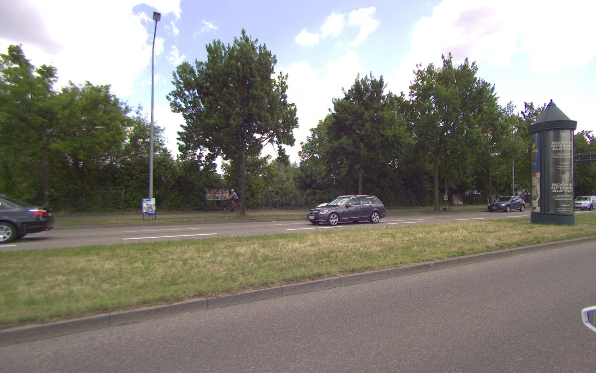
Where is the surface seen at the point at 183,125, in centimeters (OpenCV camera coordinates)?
(-756, -392, 1982)

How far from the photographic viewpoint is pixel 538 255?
6.92 metres

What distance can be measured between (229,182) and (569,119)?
20960mm

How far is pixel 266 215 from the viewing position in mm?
19747

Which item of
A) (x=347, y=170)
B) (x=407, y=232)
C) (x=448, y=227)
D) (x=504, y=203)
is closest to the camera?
(x=407, y=232)

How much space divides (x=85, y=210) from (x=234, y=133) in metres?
10.8

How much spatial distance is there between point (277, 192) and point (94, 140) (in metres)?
14.8

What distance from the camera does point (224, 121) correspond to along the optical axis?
17.7 meters

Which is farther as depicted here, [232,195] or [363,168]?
[363,168]

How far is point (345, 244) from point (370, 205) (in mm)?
9937

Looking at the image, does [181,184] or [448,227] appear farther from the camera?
[181,184]

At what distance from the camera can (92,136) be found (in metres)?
15.5

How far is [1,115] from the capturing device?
12.8 meters

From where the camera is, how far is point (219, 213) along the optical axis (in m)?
20.7

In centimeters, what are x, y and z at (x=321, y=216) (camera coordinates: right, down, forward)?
(109, 135, 1552)

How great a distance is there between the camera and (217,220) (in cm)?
1772

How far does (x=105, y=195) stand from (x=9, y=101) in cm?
713

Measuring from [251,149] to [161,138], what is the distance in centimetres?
760

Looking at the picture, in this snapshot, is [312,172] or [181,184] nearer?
[181,184]

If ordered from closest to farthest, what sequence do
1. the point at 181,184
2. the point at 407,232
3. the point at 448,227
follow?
the point at 407,232, the point at 448,227, the point at 181,184

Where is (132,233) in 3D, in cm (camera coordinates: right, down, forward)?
(-596, 154, 1084)

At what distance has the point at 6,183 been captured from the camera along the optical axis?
1786 cm

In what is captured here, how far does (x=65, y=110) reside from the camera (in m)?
13.7
